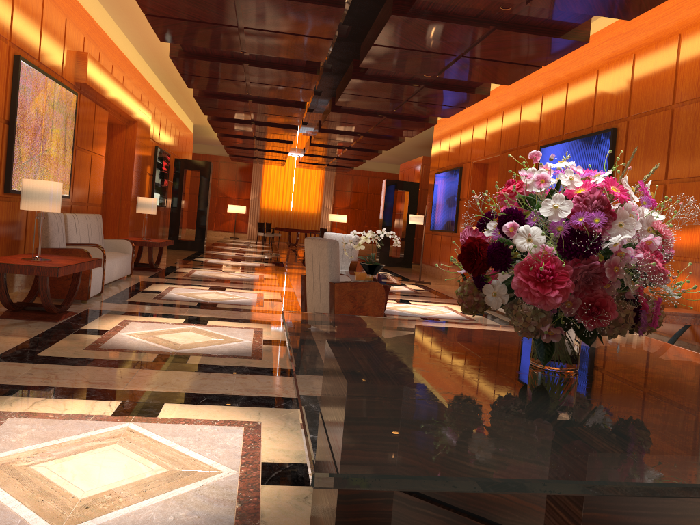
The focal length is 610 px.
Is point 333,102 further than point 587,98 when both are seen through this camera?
Yes

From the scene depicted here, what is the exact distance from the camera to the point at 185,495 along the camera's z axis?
2388 mm

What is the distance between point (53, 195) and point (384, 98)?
6095 millimetres

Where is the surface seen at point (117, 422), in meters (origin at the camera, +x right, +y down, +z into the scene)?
(-1.19, 0.95, 3.11)

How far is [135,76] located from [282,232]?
1673 centimetres

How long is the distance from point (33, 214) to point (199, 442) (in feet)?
17.9

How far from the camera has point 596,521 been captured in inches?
44.5

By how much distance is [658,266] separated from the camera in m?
1.57

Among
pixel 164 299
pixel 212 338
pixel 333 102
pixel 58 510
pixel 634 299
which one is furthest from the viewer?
pixel 333 102

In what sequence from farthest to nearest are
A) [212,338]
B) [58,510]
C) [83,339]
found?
[212,338] > [83,339] > [58,510]

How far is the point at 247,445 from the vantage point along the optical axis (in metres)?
2.96

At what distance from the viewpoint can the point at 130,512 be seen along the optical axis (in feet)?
7.28

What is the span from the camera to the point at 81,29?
851cm

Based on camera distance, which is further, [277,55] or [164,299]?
[277,55]

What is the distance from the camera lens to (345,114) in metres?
12.0

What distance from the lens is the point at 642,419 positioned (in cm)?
135

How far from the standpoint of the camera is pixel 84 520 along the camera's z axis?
2132 millimetres

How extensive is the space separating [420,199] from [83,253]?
46.1 ft

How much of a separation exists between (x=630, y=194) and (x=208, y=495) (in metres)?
1.90

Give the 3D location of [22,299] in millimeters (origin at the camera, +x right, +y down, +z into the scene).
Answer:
(-3552, 659, 6564)

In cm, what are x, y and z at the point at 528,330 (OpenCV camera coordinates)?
(48, 25, 164)

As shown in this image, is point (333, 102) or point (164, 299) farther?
point (333, 102)

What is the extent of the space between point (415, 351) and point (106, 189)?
11.0 metres
